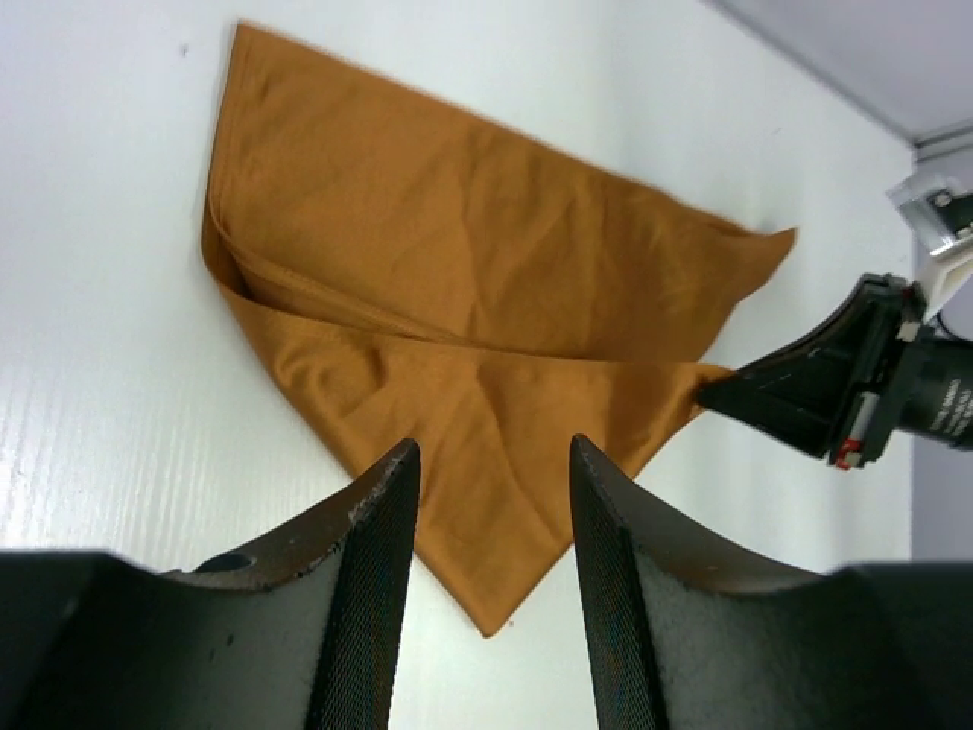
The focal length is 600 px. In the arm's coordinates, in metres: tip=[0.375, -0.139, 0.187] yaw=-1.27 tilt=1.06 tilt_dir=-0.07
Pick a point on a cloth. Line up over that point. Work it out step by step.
Cloth: pixel (437, 280)
Spot straight below the gripper: (295, 427)
Gap right in the picture ≈ 0.078 m
Gap up in the picture ≈ 0.084 m
Picture right, in the arm's axes = (cos(yaw), sin(yaw)) = (cos(-1.27), sin(-1.27)) = (0.296, -0.955)
Picture up, in the arm's axes = (-sin(yaw), cos(yaw)) = (0.955, 0.296)
Move = gap right · picture right + gap up · picture up = 0.078 · (0.296, -0.955) + 0.084 · (0.955, 0.296) = (0.103, -0.050) m
Target = tip + move = (0.375, -0.139) + (0.103, -0.050) = (0.478, -0.189) m
Length of the move = √(0.103² + (-0.050)²) = 0.114 m
Already lined up (within 0.02 m)? 0.114 ≥ 0.02, so no
